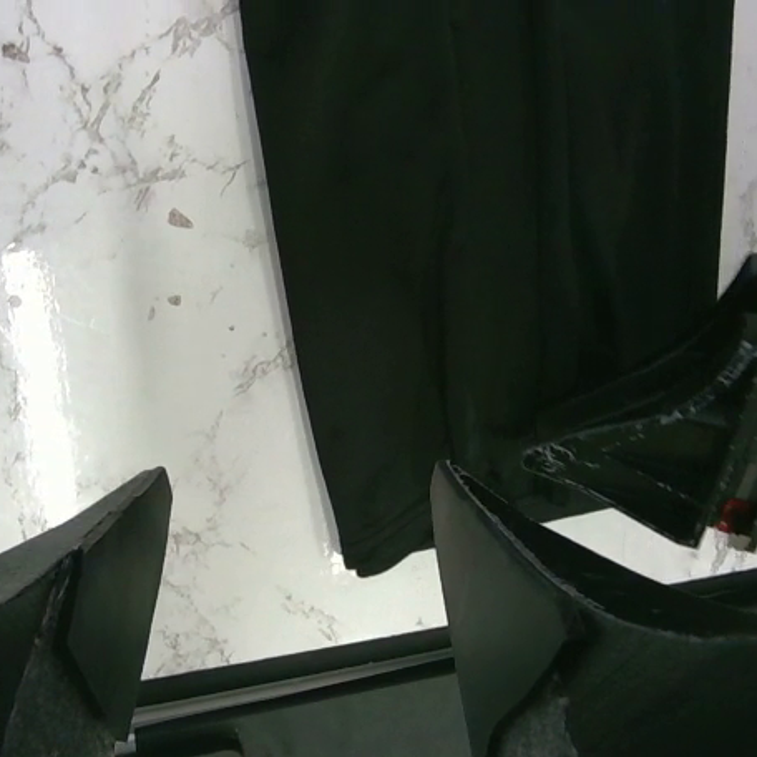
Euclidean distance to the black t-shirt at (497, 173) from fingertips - 21.2 cm
